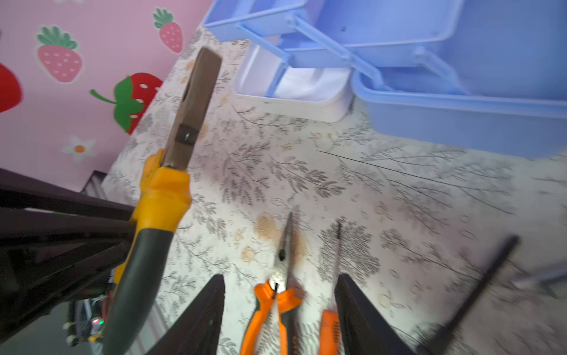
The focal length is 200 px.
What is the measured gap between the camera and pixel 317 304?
193mm

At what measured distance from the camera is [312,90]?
27.0 cm

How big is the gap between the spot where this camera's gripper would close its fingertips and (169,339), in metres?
0.048

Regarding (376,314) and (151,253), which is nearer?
(376,314)

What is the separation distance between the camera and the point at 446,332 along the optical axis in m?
0.141

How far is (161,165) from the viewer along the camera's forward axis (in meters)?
0.101

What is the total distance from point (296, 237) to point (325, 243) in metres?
0.034

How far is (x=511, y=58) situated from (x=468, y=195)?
0.127 m

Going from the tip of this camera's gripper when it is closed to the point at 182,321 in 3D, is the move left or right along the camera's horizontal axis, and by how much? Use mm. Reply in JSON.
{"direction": "left", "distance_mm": 31}

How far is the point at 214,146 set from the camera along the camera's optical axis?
1.109 feet

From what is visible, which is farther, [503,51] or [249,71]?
[249,71]

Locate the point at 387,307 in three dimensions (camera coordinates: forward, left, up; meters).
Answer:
(0.167, -0.091, -0.107)

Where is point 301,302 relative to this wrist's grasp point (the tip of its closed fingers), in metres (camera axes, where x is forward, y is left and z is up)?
(0.098, -0.022, -0.067)

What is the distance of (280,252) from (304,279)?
0.035 m

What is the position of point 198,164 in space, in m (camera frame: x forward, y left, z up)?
(0.342, 0.140, 0.013)

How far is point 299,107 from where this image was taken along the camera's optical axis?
22.5 cm

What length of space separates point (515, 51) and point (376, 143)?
136mm

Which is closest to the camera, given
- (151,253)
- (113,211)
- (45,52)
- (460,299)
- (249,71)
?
(151,253)

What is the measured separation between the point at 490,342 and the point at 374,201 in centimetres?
11.5

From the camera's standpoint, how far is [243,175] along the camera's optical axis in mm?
287

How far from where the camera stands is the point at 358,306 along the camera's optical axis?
71 millimetres

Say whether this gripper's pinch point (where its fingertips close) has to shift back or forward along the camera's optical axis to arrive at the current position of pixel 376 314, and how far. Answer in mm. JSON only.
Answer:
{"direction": "back", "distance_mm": 26}

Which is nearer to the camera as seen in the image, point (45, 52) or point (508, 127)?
point (508, 127)

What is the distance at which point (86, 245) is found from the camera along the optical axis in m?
0.117

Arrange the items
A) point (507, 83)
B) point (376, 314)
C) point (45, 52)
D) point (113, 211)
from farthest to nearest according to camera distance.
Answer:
1. point (45, 52)
2. point (507, 83)
3. point (113, 211)
4. point (376, 314)

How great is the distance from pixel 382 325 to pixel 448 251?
0.143 m

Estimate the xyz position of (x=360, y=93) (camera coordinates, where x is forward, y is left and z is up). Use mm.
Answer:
(161, -65, 60)
